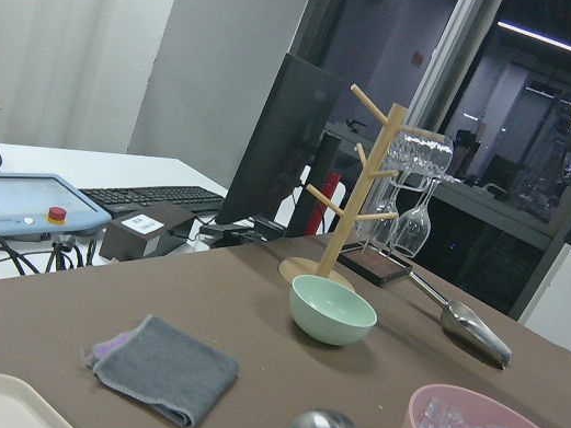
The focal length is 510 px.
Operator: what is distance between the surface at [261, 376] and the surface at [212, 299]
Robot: 16.0cm
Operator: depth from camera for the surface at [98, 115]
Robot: 225.1cm
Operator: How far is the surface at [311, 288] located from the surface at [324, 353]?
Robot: 11.5cm
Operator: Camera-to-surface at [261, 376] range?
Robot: 58.5cm
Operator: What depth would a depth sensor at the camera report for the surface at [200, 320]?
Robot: 64.9cm
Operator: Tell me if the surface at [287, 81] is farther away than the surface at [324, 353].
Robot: yes
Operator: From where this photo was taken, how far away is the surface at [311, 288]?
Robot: 78.1cm
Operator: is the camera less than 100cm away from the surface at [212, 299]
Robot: yes
